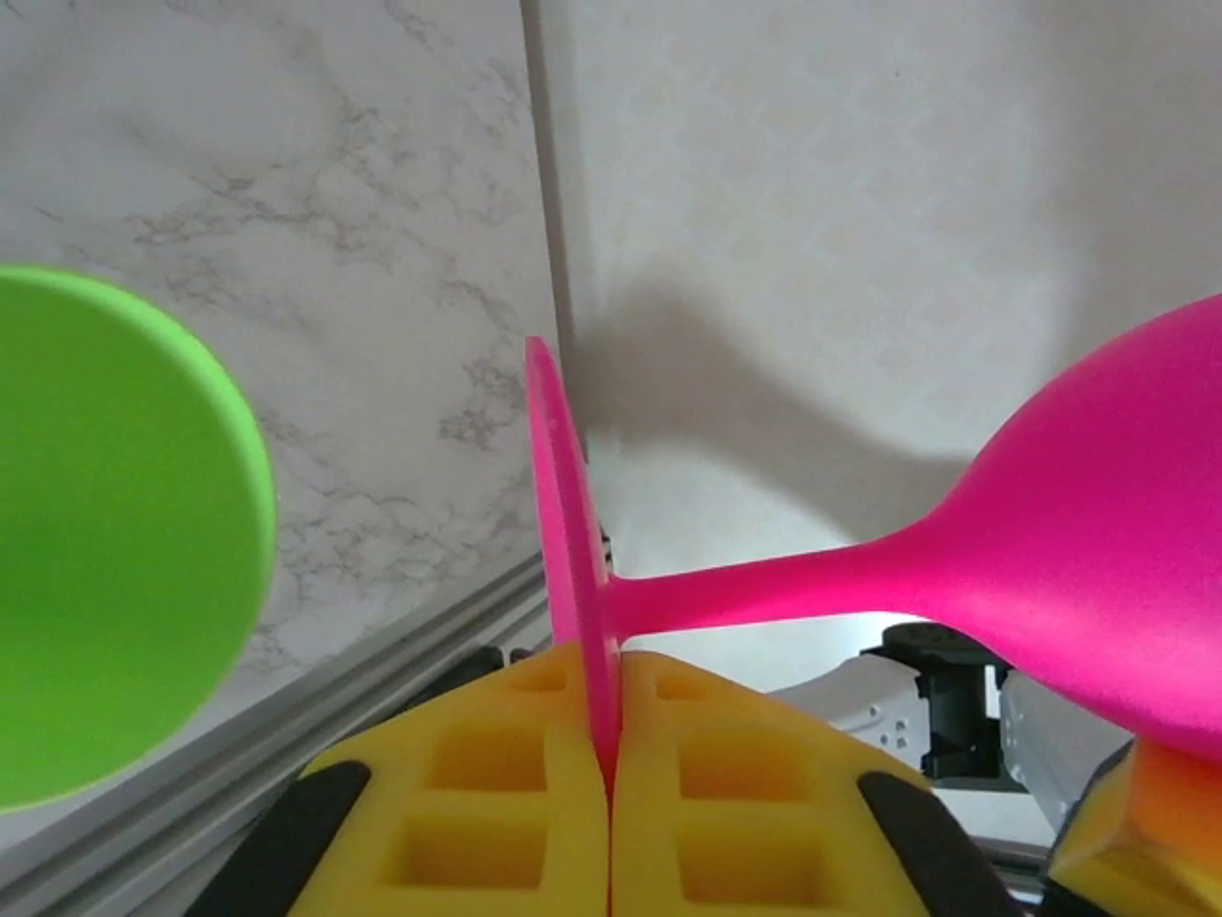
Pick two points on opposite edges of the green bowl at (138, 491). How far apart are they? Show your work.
Real span ≈ 8.0 cm
Edge pixels: (137, 298), (137, 757)
Span in the image = 757 − 298 = 459 px
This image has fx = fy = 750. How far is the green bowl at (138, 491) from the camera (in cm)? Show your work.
Distance from the camera = focal length × real span ÷ span in the image = 750 × 8.0 ÷ 459 = 13.1 cm
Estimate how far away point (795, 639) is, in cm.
66.7
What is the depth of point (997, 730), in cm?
46.0
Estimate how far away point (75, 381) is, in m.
0.131
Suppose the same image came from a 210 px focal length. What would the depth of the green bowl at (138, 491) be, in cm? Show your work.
Distance from the camera = focal length × real span ÷ span in the image = 210 × 8.0 ÷ 459 = 3.7 cm
